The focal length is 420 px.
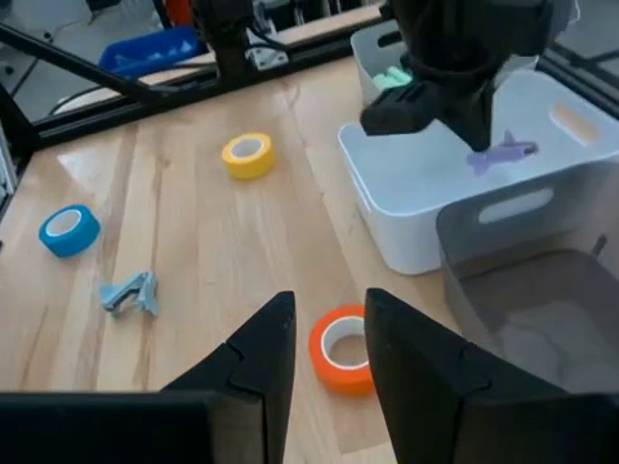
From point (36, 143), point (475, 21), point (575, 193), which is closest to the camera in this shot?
point (475, 21)

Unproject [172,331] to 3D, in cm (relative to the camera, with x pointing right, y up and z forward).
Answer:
(-12.2, -8.9, 36.2)

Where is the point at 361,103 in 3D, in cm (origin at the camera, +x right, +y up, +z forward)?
(6.9, 17.3, 56.5)

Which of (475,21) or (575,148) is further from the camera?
(575,148)

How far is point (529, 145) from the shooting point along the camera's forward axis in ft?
1.343

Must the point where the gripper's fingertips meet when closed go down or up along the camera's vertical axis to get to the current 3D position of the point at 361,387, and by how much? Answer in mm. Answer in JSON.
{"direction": "down", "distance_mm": 87}

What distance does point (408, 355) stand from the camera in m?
0.076

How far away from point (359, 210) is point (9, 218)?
46.7 centimetres

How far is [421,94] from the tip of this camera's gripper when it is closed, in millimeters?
222

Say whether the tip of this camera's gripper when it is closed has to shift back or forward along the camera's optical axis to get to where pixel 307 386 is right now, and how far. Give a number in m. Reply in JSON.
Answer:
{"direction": "forward", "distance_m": 0.198}

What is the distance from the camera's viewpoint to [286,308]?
0.091 meters

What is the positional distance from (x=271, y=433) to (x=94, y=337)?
0.370m

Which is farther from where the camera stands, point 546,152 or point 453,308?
point 546,152

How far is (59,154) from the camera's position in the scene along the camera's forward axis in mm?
632

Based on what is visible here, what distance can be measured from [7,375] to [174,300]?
164 millimetres

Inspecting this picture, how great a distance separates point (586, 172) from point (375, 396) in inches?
8.56

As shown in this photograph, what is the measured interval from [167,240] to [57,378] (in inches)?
6.57

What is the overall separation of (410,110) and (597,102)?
11.84 inches

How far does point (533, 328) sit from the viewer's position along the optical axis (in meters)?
0.308

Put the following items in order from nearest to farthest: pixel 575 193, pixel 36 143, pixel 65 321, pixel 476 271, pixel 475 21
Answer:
1. pixel 475 21
2. pixel 575 193
3. pixel 476 271
4. pixel 65 321
5. pixel 36 143

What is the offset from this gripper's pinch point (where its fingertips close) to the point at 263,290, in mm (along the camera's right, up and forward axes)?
(-47, -34, 266)

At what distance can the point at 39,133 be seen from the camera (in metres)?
0.647

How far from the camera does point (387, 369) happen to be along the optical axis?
0.087 metres

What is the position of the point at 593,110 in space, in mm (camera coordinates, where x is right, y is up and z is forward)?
(226, 97, 342)

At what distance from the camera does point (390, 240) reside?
13.11 inches

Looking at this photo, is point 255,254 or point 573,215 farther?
point 255,254

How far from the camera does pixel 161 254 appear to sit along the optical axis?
433 mm
